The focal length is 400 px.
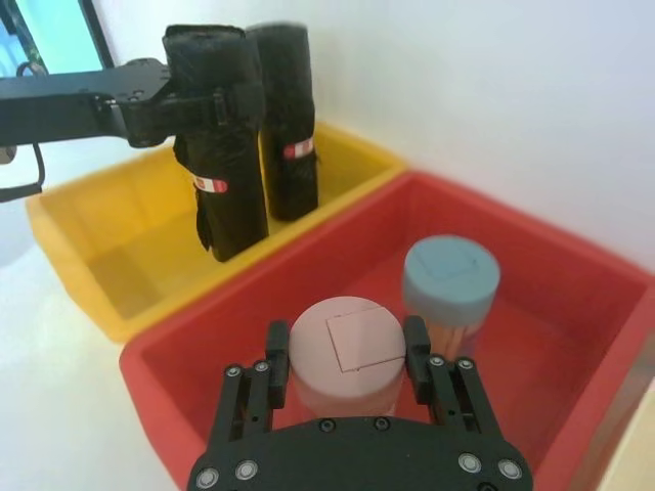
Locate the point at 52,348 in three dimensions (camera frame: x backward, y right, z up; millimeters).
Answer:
(-273, -190, -70)

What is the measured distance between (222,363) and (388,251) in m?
0.15

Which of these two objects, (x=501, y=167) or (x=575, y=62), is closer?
(x=575, y=62)

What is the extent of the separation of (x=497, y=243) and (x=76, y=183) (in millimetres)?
308

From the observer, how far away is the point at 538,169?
9.80 inches

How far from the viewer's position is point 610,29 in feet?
0.64

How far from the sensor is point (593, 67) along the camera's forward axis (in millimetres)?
205

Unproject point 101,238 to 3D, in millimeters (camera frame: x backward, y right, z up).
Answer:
(-330, -188, 6)

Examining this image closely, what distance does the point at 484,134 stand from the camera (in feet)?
0.86

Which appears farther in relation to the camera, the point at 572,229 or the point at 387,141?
the point at 387,141

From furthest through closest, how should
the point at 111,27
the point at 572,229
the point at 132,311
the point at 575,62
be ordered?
1. the point at 111,27
2. the point at 132,311
3. the point at 572,229
4. the point at 575,62

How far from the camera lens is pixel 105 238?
0.33 meters

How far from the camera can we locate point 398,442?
100 millimetres

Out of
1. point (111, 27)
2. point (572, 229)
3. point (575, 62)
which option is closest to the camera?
point (575, 62)

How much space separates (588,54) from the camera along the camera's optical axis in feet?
0.67

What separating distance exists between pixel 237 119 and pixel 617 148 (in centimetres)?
20.8

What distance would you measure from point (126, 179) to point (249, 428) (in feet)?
0.89

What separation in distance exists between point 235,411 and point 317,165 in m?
0.27

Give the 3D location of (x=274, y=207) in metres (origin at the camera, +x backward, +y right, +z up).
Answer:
(-0.346, -0.047, 0.033)

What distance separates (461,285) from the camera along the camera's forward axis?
19.7 centimetres

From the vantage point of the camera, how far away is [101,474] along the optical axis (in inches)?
8.55

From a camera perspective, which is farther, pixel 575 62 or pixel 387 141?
pixel 387 141

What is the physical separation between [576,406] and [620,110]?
151 millimetres
